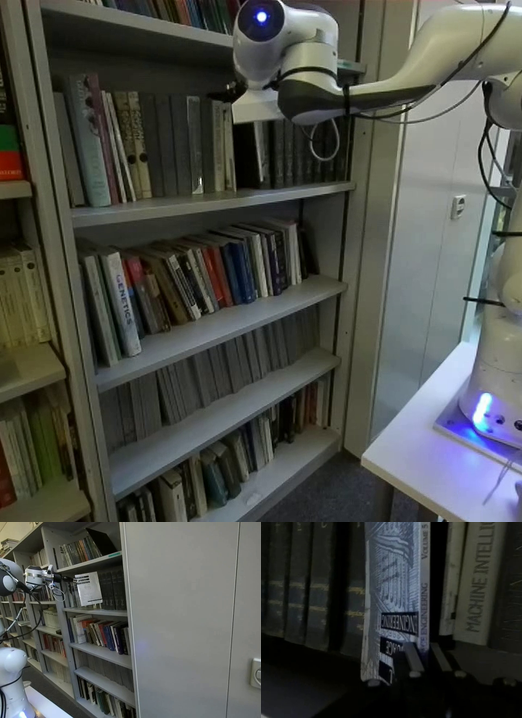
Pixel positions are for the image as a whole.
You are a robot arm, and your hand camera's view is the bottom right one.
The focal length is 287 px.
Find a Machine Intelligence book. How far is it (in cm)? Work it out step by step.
Pixel: (483, 562)
Opposite edges: (464, 557), (500, 562)
Span in the image = √((500 − 464)² + (562 − 557)²) = 36 px
True span ≈ 3.9 cm
Depth = focal length × true span ÷ span in the image = 287 × 3.9 ÷ 36 = 31.1 cm
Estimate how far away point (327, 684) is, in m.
0.450
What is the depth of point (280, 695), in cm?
37.6
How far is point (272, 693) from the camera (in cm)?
38.0
